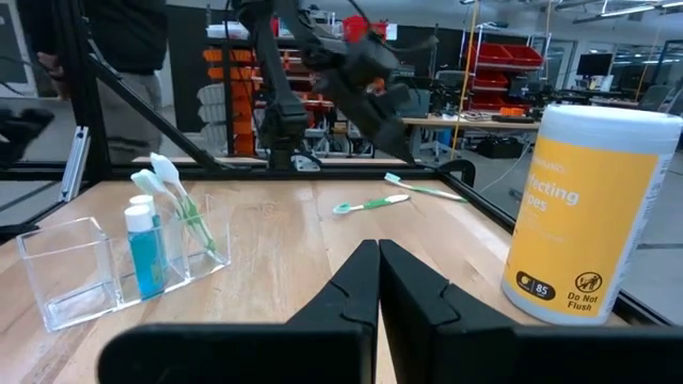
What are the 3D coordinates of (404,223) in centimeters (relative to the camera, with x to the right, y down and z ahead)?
(10.5, 4.9, 56.8)

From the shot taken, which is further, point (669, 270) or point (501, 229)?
point (669, 270)

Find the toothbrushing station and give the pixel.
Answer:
(117, 260)

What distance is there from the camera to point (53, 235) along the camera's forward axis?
1.551 ft

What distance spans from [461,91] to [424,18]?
2905 millimetres

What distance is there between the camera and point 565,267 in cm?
32.8

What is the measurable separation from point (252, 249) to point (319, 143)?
208.4 centimetres

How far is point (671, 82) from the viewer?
15.301ft

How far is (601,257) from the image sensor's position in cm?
31.3

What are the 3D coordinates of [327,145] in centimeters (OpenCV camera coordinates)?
(-10.5, -34.8, 249.0)

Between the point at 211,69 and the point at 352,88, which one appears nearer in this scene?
the point at 352,88

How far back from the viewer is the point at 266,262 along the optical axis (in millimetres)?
434

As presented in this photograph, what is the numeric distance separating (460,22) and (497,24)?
0.526m

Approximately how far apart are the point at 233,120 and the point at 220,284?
2.607m

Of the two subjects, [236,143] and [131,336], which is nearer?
[131,336]

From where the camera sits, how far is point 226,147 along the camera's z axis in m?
2.898

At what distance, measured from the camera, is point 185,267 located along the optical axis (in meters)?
0.389

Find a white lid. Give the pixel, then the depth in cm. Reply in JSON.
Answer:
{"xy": [613, 127], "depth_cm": 27.6}

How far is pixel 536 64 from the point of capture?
480.3 centimetres
